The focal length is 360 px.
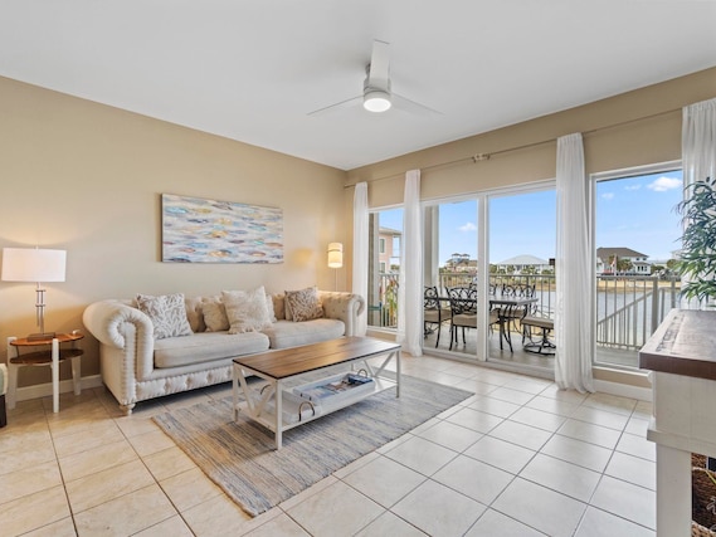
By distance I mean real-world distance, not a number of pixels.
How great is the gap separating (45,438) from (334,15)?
343cm

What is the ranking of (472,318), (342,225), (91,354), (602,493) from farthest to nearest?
(342,225), (472,318), (91,354), (602,493)

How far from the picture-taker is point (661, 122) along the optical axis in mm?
3008

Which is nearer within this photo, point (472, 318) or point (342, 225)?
point (472, 318)

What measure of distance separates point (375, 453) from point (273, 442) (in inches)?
27.4

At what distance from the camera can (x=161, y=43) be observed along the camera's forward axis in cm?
268

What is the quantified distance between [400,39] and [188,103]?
2.26m

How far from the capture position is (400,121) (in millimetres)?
3979

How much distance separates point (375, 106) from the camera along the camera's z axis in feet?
9.24

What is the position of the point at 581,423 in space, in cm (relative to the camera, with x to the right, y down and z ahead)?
(172, 118, 267)

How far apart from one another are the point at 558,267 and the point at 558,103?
5.29 feet

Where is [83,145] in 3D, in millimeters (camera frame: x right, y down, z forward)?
(-2628, -1186, 3599)

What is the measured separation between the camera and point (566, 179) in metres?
3.48

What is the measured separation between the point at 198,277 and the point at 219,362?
136cm

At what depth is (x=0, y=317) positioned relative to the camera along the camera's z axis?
10.6 feet

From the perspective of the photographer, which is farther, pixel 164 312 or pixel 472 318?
pixel 472 318

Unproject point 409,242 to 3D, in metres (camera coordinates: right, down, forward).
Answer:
(0.72, -0.36, 4.91)

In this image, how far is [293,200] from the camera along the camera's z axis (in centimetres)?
527

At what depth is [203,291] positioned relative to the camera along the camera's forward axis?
14.4 feet

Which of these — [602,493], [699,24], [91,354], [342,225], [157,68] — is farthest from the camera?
[342,225]

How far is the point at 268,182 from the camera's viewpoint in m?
4.98

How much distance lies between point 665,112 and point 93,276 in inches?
215
